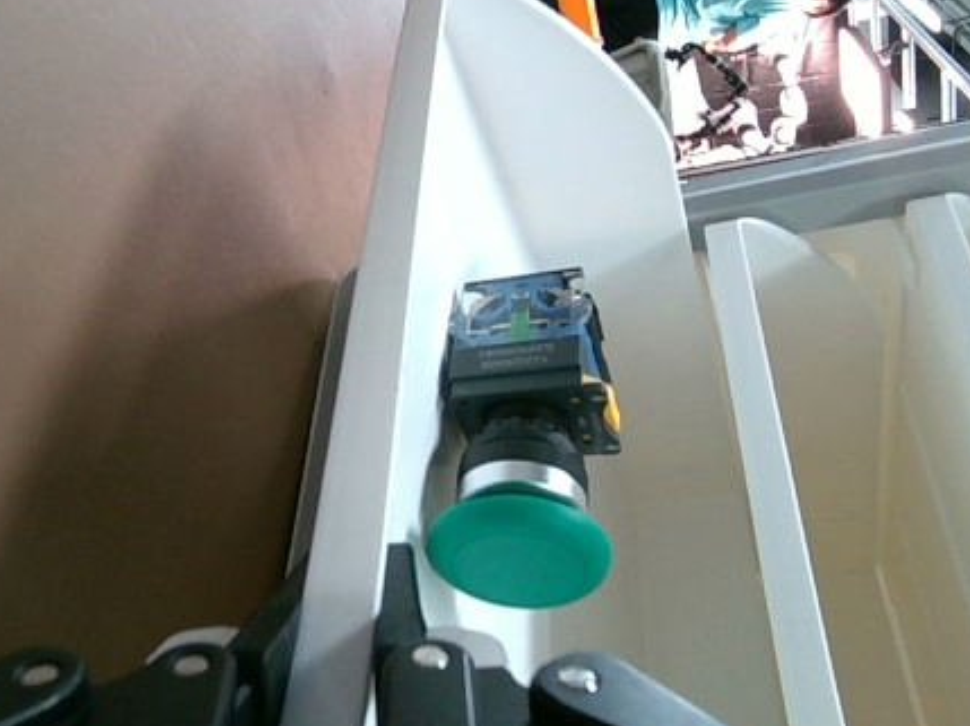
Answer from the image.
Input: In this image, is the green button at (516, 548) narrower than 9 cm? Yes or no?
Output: Yes.
